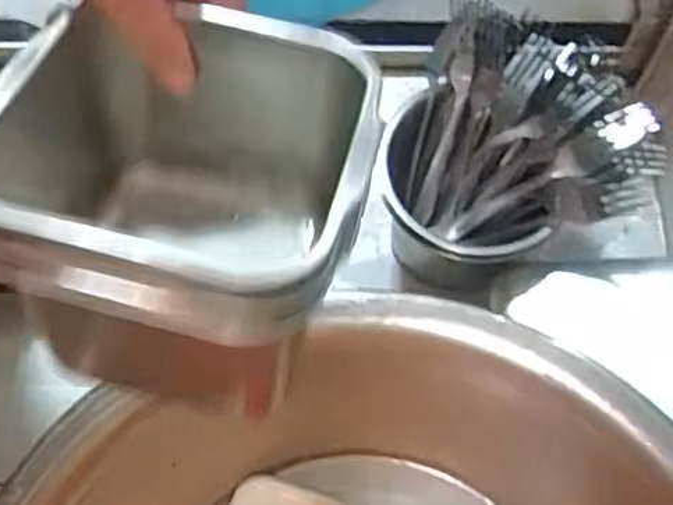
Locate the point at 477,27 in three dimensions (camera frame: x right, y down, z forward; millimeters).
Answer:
(99, -158, 553)

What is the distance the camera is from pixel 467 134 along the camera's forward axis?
0.585 m

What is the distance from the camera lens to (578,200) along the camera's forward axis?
0.542 metres

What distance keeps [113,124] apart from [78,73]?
3.0 centimetres

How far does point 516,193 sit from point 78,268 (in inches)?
14.88

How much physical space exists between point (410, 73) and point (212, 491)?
38.6cm

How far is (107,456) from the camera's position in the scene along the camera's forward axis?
50.6cm

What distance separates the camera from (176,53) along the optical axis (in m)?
0.351

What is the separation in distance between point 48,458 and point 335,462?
0.222m

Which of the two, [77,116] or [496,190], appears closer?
[77,116]

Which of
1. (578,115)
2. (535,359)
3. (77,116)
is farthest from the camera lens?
(578,115)

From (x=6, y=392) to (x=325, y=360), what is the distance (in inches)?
10.83

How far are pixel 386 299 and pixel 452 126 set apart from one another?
0.561ft

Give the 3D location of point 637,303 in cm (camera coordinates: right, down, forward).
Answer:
(27.2, 4.6, 71.6)

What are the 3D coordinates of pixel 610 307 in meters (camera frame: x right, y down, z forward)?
(0.251, 0.050, 0.726)

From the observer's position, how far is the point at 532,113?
551 millimetres

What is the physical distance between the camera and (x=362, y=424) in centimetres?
56.8

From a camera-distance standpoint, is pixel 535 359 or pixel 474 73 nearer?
pixel 535 359

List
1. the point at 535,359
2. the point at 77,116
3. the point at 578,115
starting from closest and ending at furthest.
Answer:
the point at 77,116 < the point at 535,359 < the point at 578,115

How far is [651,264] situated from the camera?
0.566m

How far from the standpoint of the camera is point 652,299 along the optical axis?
0.709 metres

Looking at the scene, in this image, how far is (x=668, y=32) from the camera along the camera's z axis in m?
0.584

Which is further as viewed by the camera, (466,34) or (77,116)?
(466,34)
